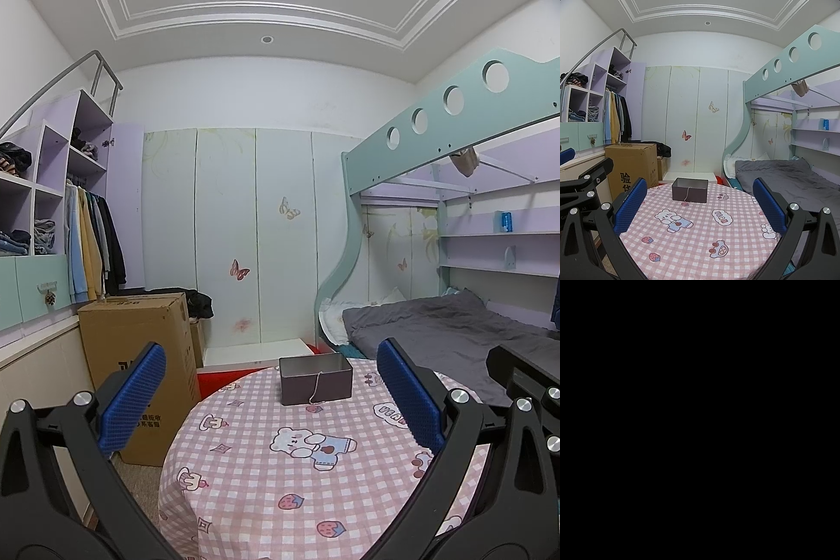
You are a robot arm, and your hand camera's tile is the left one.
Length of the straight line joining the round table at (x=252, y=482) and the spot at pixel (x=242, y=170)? 167.1 centimeters
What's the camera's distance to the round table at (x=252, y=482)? 28.1 centimeters
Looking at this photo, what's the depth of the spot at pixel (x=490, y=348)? 91.4 centimeters
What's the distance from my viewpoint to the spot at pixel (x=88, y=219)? 104.5 centimeters
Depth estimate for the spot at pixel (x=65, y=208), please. 92.6 centimeters
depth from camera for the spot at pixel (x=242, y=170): 161.8 centimeters
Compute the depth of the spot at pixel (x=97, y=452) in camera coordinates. 4.4 centimeters
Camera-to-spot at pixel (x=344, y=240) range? 179.1 centimeters
